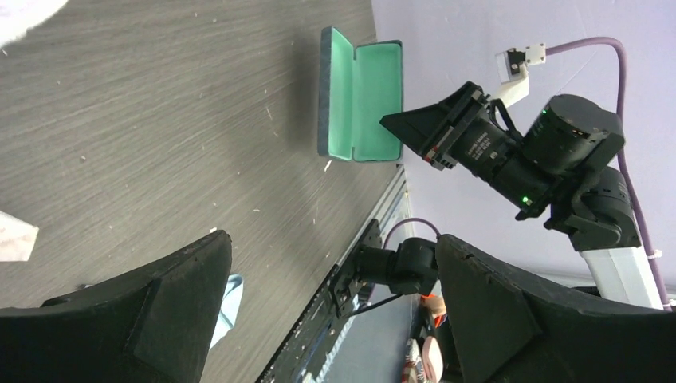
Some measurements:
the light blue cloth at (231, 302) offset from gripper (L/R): left: 10.7 cm
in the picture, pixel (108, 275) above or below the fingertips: below
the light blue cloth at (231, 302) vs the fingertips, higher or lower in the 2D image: lower
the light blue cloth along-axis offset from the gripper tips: 5.9 cm
